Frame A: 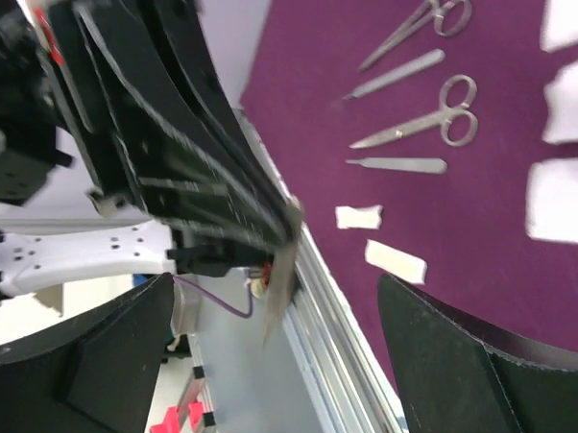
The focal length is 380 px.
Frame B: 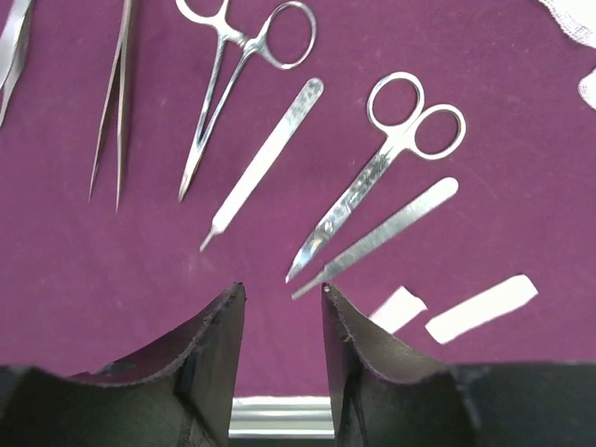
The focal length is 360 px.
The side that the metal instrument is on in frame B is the right.
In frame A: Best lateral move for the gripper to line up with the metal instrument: right.
